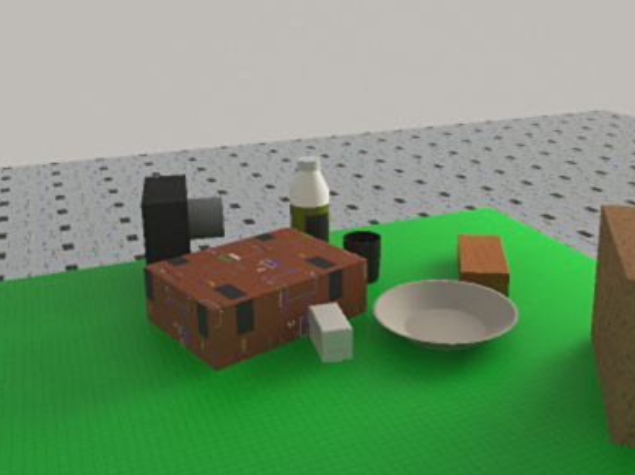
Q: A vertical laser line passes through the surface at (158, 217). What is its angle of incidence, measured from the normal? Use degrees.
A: 90°
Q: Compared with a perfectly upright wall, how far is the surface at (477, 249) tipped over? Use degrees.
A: 90°
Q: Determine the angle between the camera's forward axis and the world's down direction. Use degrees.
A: 70°
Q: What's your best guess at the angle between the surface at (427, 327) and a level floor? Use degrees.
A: 0°
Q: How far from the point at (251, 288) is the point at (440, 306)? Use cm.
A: 23 centimetres
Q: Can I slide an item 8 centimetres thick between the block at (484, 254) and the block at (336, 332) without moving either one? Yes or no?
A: Yes
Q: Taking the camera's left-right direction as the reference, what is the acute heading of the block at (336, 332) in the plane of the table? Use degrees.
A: 77°
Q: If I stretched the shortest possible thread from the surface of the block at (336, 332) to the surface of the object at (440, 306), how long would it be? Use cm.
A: 4 centimetres
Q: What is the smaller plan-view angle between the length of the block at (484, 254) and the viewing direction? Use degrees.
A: 9°
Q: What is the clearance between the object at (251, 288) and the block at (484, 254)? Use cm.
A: 12 centimetres
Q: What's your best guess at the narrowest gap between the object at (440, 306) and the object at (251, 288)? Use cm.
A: 2 centimetres
